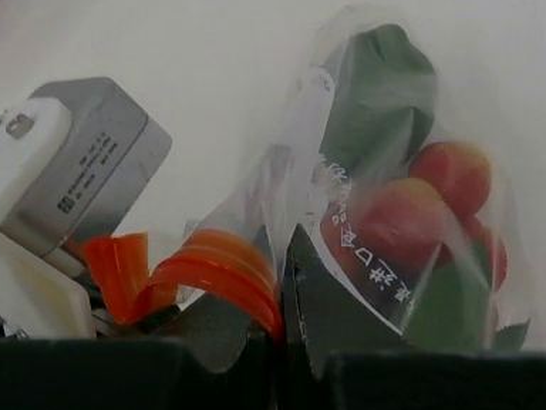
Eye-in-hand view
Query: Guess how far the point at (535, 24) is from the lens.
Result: Around 13.8 inches.
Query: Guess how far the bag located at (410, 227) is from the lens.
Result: Around 11.9 inches.
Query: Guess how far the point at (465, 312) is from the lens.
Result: Around 11.3 inches.
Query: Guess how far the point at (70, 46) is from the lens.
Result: Around 16.5 inches.
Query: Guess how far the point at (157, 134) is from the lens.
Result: Around 5.7 inches.
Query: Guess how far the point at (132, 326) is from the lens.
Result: Around 5.6 inches.
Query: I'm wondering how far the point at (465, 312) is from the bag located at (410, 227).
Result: Around 2.0 inches.
